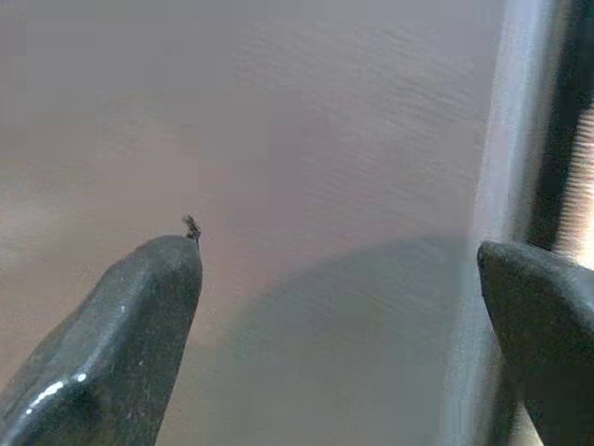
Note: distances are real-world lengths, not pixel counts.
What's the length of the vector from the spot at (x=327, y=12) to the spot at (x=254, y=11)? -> 2.3 cm
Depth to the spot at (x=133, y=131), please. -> 15.6 cm
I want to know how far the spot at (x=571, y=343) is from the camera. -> 6.6 cm
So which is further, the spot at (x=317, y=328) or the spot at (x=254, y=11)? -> The spot at (x=317, y=328)
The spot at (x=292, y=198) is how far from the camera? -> 14.7 cm
